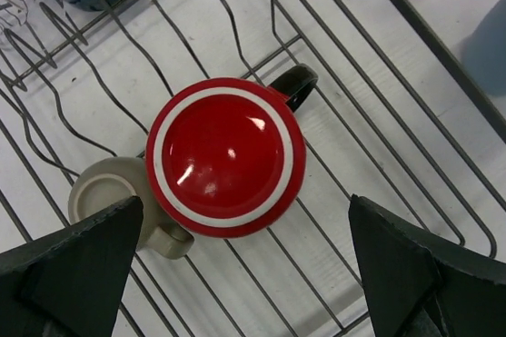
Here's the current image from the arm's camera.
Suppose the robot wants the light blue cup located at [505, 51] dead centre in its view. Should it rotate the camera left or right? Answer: right
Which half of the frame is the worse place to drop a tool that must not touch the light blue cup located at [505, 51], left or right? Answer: right
